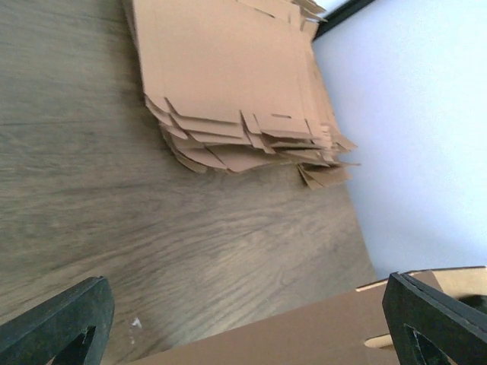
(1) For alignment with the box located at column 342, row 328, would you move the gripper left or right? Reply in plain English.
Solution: Relative to my fingers, the box located at column 342, row 328 is on my right.
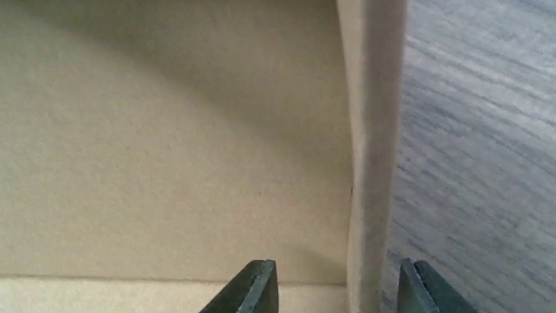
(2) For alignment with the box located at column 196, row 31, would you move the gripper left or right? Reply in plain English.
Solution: Relative to my fingers, the box located at column 196, row 31 is on my left.
